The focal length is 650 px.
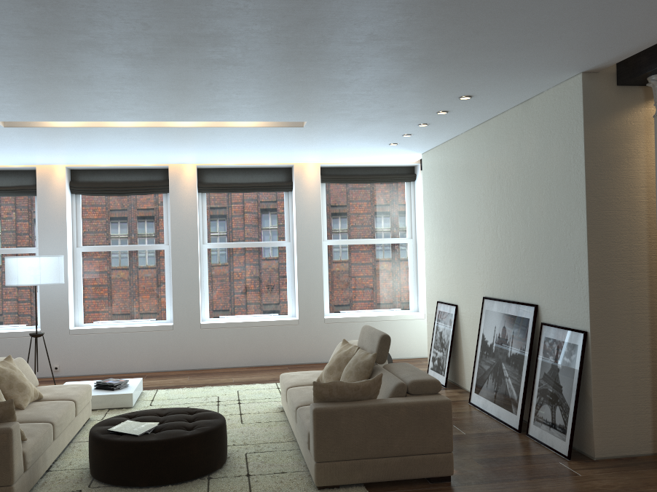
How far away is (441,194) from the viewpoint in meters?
8.28

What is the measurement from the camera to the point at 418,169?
33.2 feet

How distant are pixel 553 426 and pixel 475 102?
2909mm

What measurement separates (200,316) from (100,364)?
1.57 m

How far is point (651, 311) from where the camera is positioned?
16.8ft

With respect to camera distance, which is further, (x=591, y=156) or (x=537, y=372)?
(x=537, y=372)

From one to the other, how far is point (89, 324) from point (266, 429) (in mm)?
4571

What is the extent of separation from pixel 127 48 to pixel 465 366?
528 centimetres

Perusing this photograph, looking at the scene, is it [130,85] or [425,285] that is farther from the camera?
[425,285]

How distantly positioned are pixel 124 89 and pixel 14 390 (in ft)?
9.00

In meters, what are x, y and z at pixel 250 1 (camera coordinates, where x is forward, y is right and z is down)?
(3.42, -0.41, -1.30)

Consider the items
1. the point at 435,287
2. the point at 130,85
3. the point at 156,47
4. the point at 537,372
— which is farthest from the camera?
the point at 435,287

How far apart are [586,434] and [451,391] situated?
98.6 inches

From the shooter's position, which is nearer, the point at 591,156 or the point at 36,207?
the point at 591,156

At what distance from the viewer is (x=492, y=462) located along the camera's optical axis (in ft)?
16.4

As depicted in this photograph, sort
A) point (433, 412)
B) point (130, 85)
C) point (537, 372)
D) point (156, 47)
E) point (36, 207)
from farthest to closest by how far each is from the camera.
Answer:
1. point (36, 207)
2. point (537, 372)
3. point (130, 85)
4. point (433, 412)
5. point (156, 47)

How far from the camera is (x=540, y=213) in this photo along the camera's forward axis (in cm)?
574

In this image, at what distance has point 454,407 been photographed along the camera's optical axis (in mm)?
6760

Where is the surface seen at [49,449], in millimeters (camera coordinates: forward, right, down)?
(4965, -2171, 1582)

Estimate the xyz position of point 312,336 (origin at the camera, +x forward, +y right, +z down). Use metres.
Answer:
(9.70, -0.24, 1.36)

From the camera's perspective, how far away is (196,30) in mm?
3833

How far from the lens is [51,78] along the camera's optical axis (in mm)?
4729

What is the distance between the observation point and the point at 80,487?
4.58 meters
